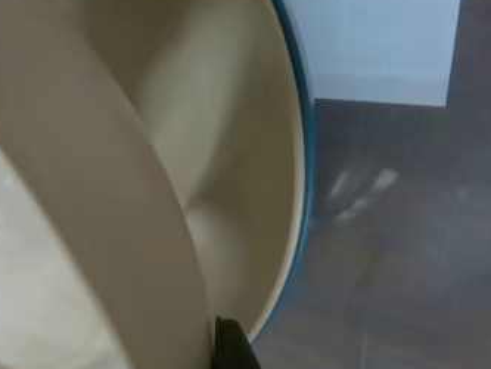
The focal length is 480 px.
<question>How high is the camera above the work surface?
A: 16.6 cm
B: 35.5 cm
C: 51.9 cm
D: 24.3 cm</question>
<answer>A</answer>
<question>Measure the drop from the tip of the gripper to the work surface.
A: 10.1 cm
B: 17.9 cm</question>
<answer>A</answer>
